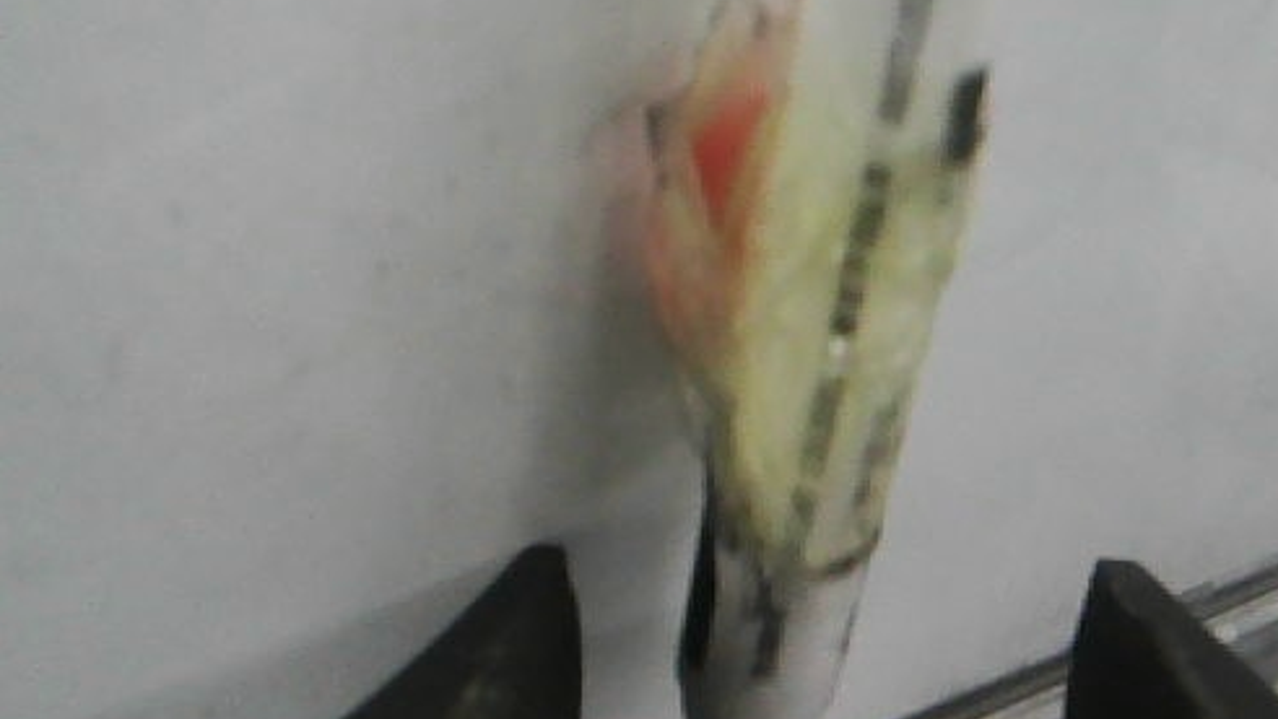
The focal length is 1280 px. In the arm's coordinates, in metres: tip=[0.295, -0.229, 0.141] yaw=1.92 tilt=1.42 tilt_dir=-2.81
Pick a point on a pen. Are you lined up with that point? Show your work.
Pen: pixel (868, 229)
Where the gripper would land if lowered straight down: (825, 644)
Offset right in the image: about -0.004 m
Offset up in the image: about -0.007 m (measured in the arm's xy plane; from this camera angle, the point appears above the landing spot)
Image right, in the arm's axes = (cos(yaw), sin(yaw)) = (cos(1.92), sin(1.92)) = (-0.342, 0.940)
Image up, in the arm's axes = (-sin(yaw), cos(yaw)) = (-0.940, -0.342)
Move = offset right * image right + offset up * image up = -0.004 * (-0.342, 0.940) + (-0.007) * (-0.940, -0.342) = (0.008, -0.001) m
Target = tip + move = (0.295, -0.229) + (0.008, -0.001) = (0.303, -0.230) m
Distance to move = sqrt(0.008^2 + (-0.001)^2) = 0.008 m
Lined up (within 0.02 m)? 0.008 < 0.02, so yes
